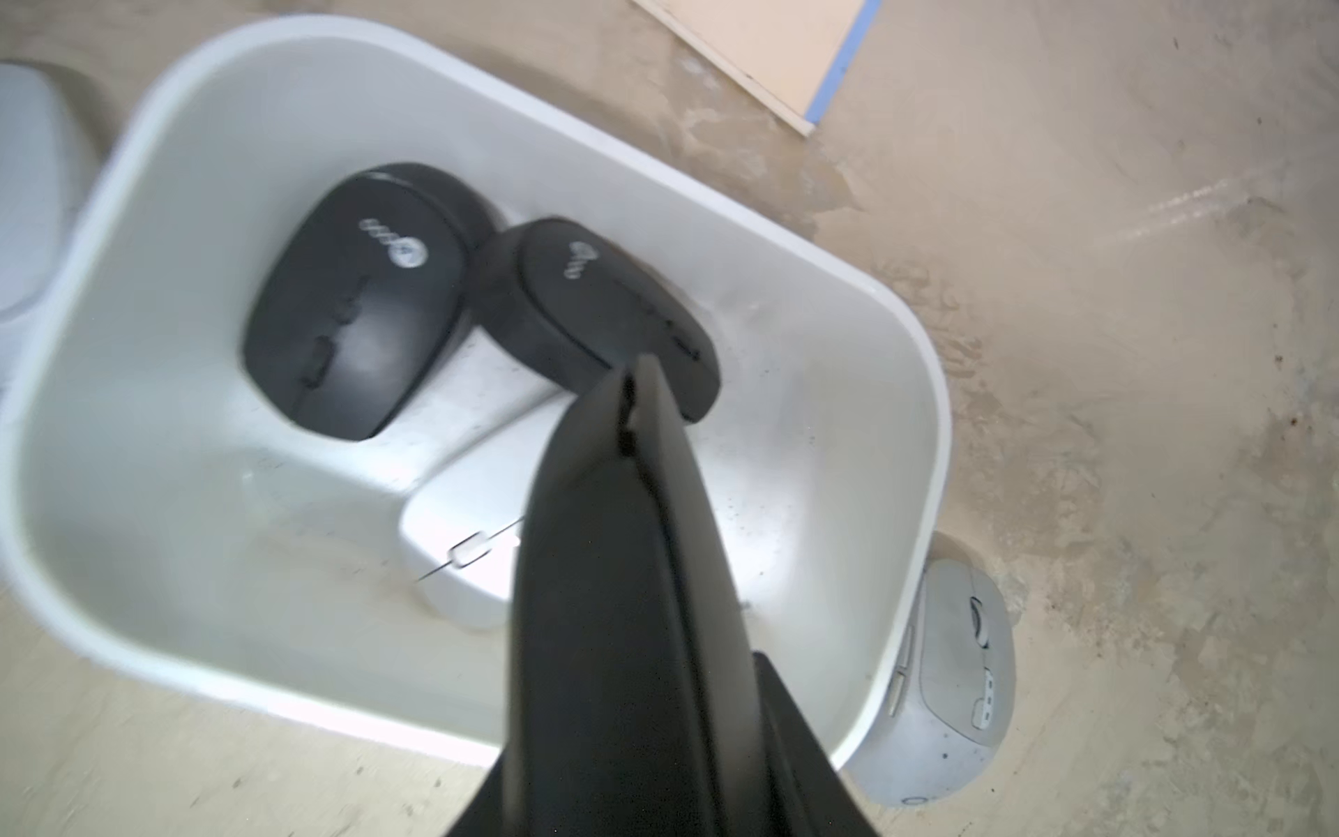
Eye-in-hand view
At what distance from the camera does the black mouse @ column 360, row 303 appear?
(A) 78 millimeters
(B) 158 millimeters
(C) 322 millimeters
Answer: B
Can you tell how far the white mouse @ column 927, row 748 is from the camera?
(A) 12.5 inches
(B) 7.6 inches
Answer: B
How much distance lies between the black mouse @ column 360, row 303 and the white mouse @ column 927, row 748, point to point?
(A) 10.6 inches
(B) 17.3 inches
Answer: A
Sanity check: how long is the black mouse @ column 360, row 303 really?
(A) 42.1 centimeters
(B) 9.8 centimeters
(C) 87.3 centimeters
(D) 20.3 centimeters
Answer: B
